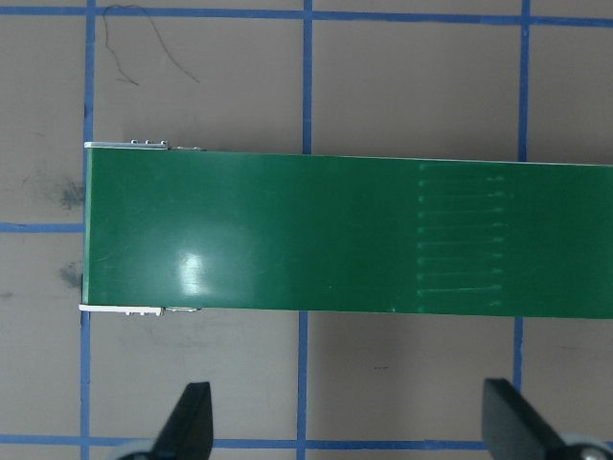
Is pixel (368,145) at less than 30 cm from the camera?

No.

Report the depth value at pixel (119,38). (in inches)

19.4 in.

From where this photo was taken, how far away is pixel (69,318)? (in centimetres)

49.4 cm.

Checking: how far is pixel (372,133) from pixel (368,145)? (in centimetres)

1.3 cm.

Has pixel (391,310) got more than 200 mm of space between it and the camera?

Yes.

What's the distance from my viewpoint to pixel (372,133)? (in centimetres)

49.3 cm.

